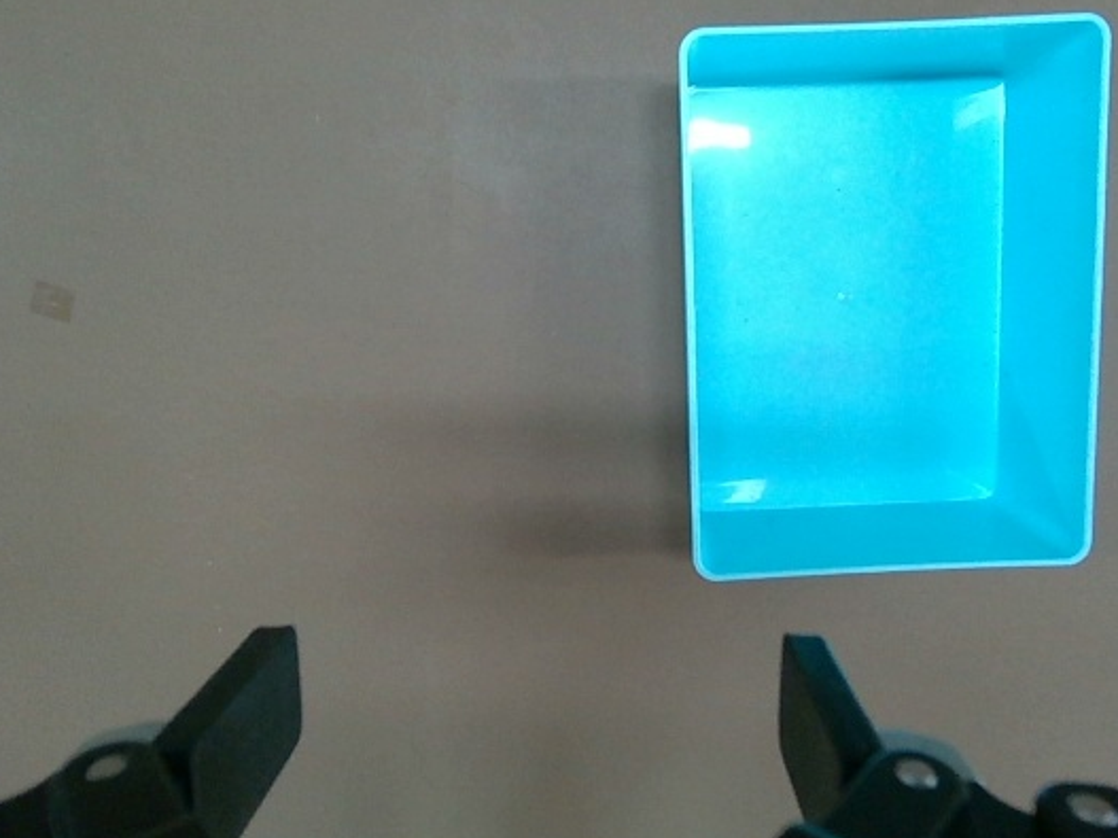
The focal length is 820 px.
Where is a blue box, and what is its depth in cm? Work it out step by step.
Location: (1053, 268)
Edges: (893, 24), (909, 569)
Apparent size = sqrt((909 - 893)^2 + (569 - 24)^2) = 545 px
Physical size ≈ 32.2 cm
Distance = focal length * physical size / apparent size = 820 * 32.2 / 545 = 48.4 cm
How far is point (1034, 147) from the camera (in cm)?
52.7
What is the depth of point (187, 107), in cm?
55.5
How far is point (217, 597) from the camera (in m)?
0.599
